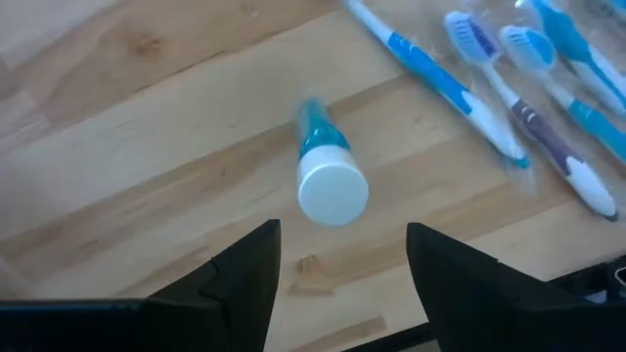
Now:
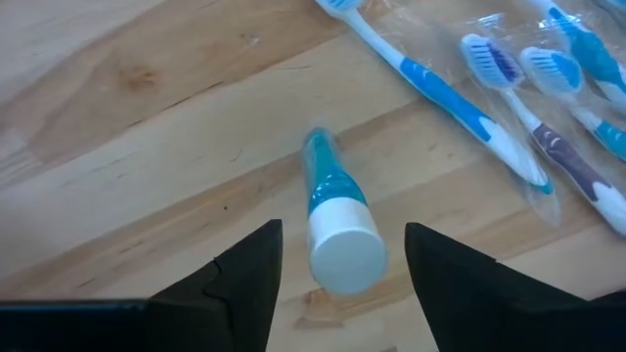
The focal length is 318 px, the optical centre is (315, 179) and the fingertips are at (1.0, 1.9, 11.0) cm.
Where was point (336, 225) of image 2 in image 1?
[321, 163]
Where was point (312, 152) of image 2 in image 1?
[305, 115]
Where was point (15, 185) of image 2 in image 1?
[24, 145]
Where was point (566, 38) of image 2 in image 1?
[540, 17]
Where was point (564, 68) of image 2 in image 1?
[538, 45]
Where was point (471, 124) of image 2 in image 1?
[454, 97]
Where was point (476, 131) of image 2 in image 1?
[458, 104]
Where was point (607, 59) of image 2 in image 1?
[578, 38]
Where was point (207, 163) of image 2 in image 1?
[208, 129]
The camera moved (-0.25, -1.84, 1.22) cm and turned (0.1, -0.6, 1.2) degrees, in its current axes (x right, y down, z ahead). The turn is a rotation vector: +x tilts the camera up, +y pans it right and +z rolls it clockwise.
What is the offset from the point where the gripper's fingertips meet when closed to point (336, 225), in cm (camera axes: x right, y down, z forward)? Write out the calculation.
In image 1: (321, 163)
Lens distortion: small
With the camera's turn undone = (321, 163) rotated by (-0.1, 0.6, -1.2) degrees = (324, 163)
Shift in y = 163 - 225 = -62 px
Pixels from centre = 163 - 179 = -16 px
Depth = (focal length * move down - pixels from centre * move ahead) / shift = (318 * (-1.84) - (-16) * 1.22) / (-62) = (-585.12 - (-19.52)) / (-62) = -565.6 / (-62) = 9.1 cm
Right of the camera = (x - centre x) * depth / focal length = (336 - 315) * 9.1 / 318 = 0.6 cm
Down from the camera = (y - centre y) * depth / focal length = (225 - 179) * 9.1 / 318 = 1.3 cm
From the fingertips = (right, down, depth) - fingertips = (0.6, 1.3, 9.1) - (1.0, 1.9, 11.0) = (-0.4, -0.6, -1.9) cm
Between the fingers? maybe
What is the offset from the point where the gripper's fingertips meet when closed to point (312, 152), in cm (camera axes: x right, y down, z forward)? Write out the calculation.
In image 1: (305, 115)
Lens distortion: small
With the camera's turn undone = (305, 115) rotated by (-0.1, 0.6, -1.2) degrees = (307, 116)
Shift in y = 116 - 152 = -36 px
Pixels from centre = 116 - 179 = -63 px
Depth = (focal length * move down - pixels from centre * move ahead) / shift = (318 * (-1.84) - (-63) * 1.22) / (-36) = (-585.12 - (-76.86)) / (-36) = -508.26 / (-36) = 14.1 cm
Right of the camera = (x - centre x) * depth / focal length = (312 - 315) * 14.1 / 318 = -0.1 cm
Down from the camera = (y - centre y) * depth / focal length = (152 - 179) * 14.1 / 318 = -1.2 cm
From the fingertips = (right, down, depth) - fingertips = (-0.1, -1.2, 14.1) - (1.0, 1.9, 11.0) = (-1.1, -3.1, 3.1) cm
Between the fingers? no
